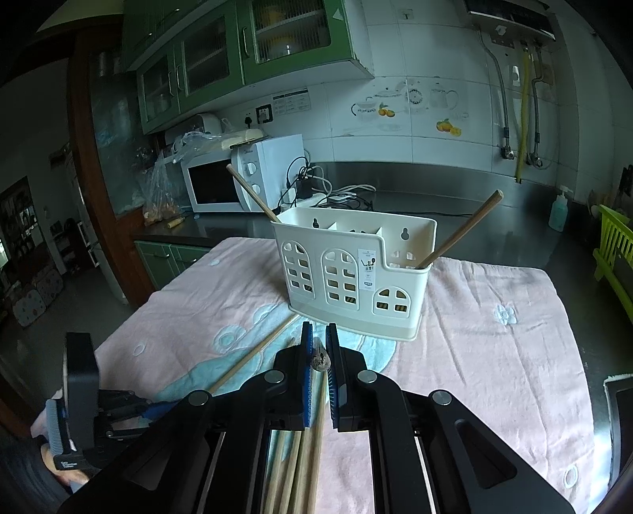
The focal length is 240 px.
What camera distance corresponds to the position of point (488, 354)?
238mm

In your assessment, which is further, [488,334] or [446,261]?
[446,261]

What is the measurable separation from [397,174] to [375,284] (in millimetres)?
760

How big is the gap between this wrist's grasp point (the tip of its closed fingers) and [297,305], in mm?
229

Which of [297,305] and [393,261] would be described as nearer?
[393,261]

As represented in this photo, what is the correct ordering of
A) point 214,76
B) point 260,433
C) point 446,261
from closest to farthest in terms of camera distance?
point 260,433, point 446,261, point 214,76

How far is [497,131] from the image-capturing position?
0.604 m

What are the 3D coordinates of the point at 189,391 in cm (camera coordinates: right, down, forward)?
(-15.9, 15.4, 24.8)

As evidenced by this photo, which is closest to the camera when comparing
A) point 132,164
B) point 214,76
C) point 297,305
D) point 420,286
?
point 420,286

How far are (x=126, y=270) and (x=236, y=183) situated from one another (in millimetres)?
832

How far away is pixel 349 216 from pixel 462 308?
0.218 metres

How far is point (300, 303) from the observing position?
34.9 centimetres

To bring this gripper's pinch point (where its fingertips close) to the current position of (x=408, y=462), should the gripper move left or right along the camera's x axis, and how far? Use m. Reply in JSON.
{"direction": "right", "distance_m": 0.021}

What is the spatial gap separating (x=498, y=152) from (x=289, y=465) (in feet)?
3.482

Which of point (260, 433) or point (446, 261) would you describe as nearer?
point (260, 433)

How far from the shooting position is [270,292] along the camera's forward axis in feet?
1.344

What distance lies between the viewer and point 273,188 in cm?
77.4

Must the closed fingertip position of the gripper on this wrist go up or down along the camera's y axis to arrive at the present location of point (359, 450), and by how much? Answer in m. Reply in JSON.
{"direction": "down", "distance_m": 0.134}

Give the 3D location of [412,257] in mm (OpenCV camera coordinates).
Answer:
(118, -14, 281)

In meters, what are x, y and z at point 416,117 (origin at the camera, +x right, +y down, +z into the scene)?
(0.378, -0.568, 0.725)

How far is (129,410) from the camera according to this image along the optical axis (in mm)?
172

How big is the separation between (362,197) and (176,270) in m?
0.811

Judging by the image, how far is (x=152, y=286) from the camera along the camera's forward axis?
1.143 meters

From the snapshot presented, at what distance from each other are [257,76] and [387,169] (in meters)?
0.591

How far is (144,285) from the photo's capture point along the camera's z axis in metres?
1.109

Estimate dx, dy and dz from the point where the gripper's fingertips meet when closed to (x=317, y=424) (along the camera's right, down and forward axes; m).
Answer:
(0.001, 0.118, 0.077)

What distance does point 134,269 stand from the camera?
1.036 m
